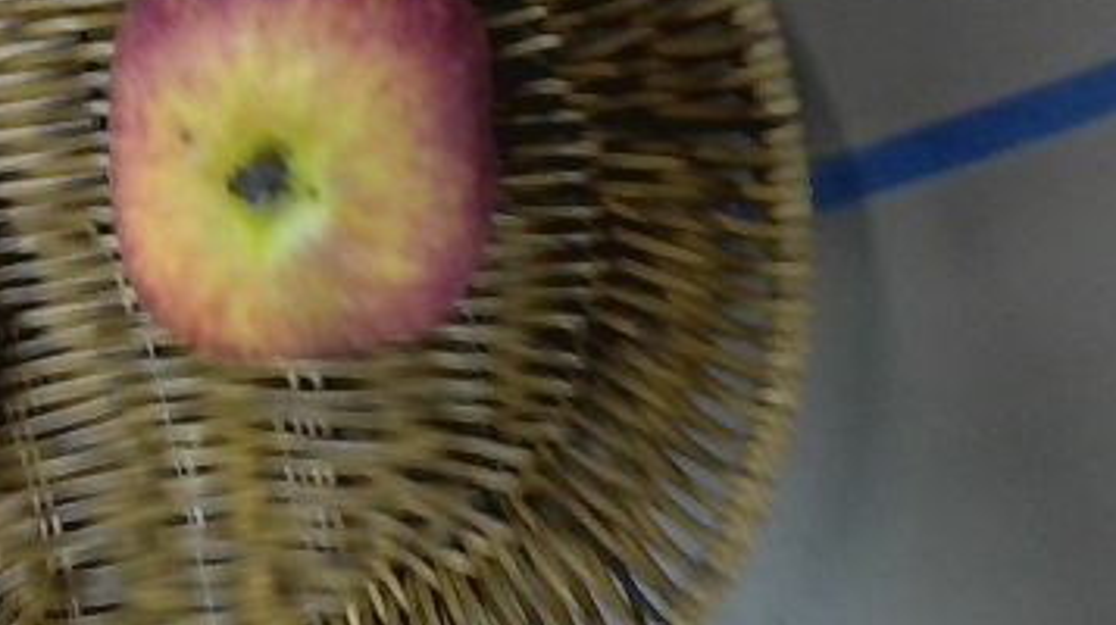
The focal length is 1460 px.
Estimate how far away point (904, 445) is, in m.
0.297
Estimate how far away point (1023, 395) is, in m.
0.293
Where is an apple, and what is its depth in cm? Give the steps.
Position in the image: (301, 73)
Endpoints: (110, 142), (492, 142)
Size in pixels = 492 - 110 = 382 px
Physical size ≈ 6.1 cm
Depth = focal length × physical size / size in pixels = 1460 × 6.1 / 382 = 23.3 cm
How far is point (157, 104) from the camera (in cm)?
22.9
